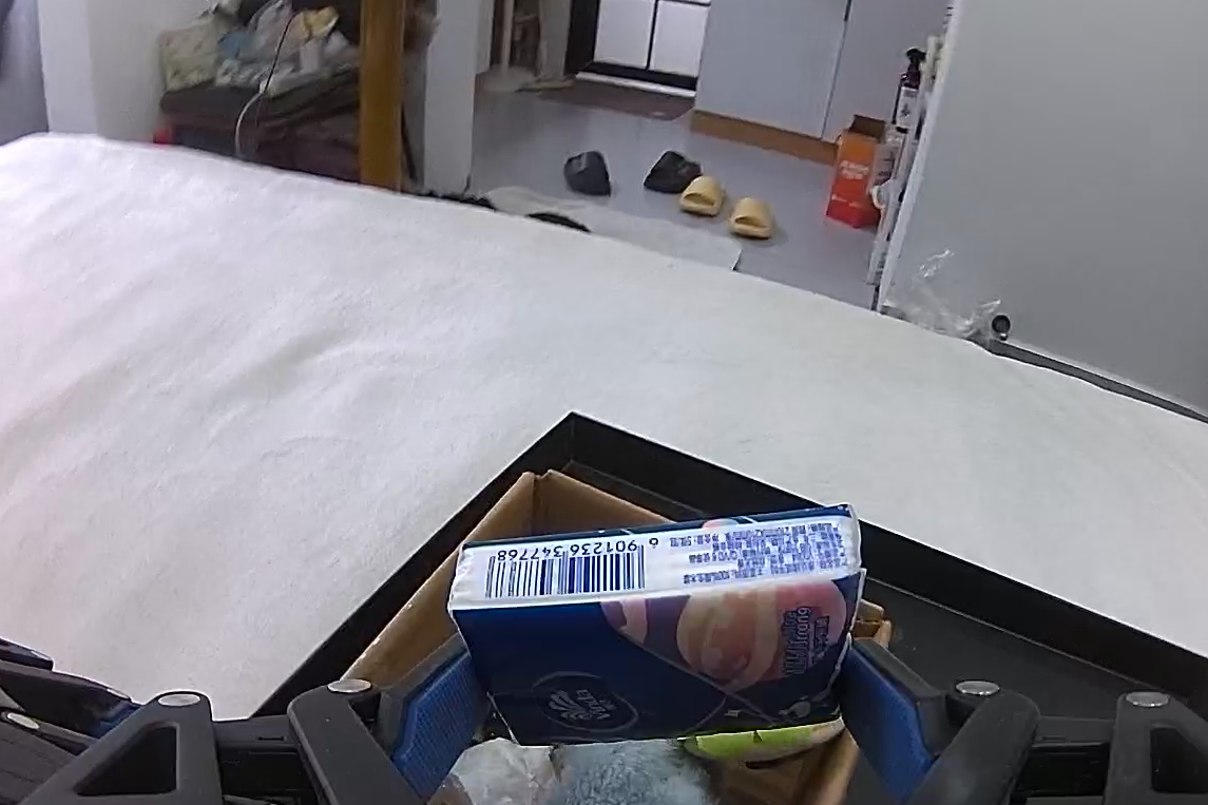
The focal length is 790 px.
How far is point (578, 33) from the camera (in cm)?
271.0
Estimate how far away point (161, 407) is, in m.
0.431
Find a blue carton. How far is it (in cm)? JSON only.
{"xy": [698, 628], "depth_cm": 10.2}
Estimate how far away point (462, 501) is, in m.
0.402
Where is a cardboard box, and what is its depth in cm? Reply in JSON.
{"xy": [775, 794], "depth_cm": 23.8}
